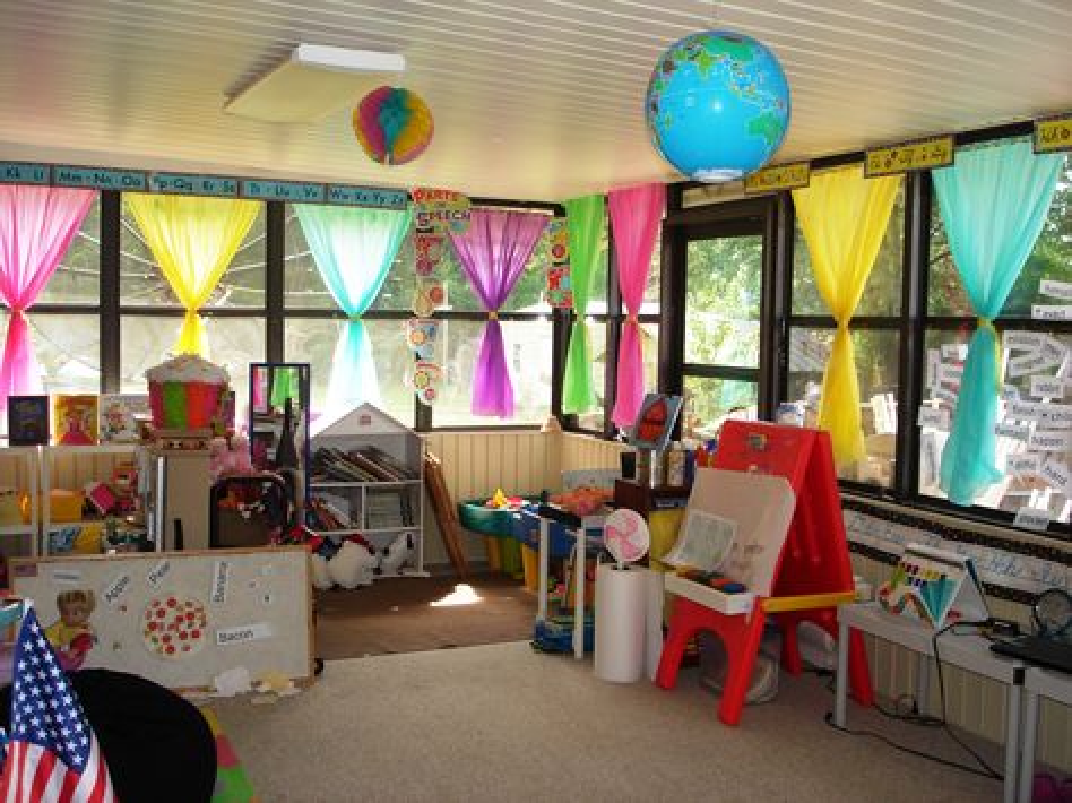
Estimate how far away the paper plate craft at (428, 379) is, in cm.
746.1
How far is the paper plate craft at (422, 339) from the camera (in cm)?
740.6
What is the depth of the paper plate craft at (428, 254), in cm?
738.7
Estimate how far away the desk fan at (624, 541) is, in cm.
501.0
